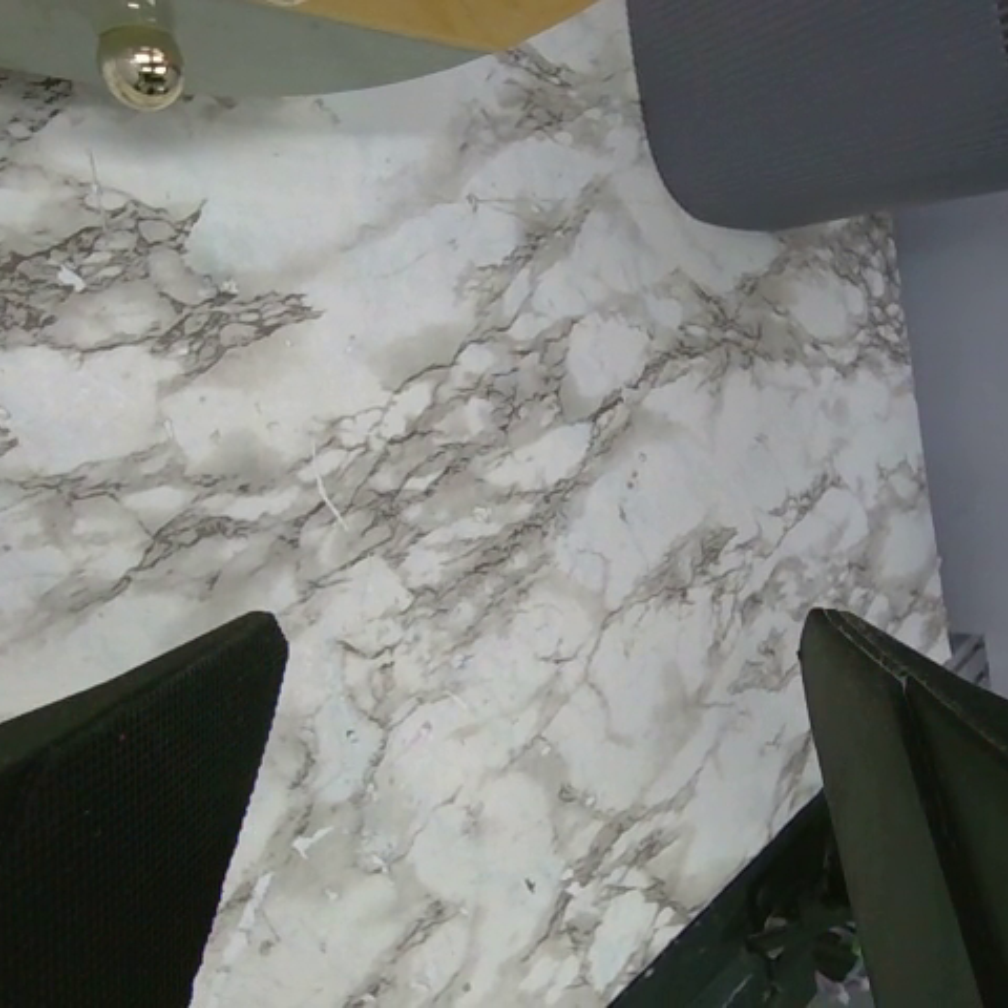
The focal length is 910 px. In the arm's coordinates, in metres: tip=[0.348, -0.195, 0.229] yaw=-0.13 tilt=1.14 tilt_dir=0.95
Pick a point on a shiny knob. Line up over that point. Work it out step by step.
Shiny knob: at (139, 51)
Where the gripper would land: (81, 599)
Offset right in the image ≈ -0.011 m (as if seen from straight overhead; perspective puts the point's pixel right of the landing spot)
Offset up in the image ≈ 0.155 m
Image right, in the arm's axes = (cos(yaw), sin(yaw)) = (cos(-0.13), sin(-0.13)) = (0.992, -0.130)
Image up, in the arm's axes = (-sin(yaw), cos(yaw)) = (0.130, 0.992)
Move = offset right * image right + offset up * image up = -0.011 * (0.992, -0.130) + 0.155 * (0.130, 0.992) = (0.009, 0.155) m
Target = tip + move = (0.348, -0.195) + (0.009, 0.155) = (0.357, -0.040) m
Length of the move = sqrt(0.009^2 + 0.155^2) = 0.155 m
Lined up before the move (within 0.02 m)? 0.155 >= 0.02, so no
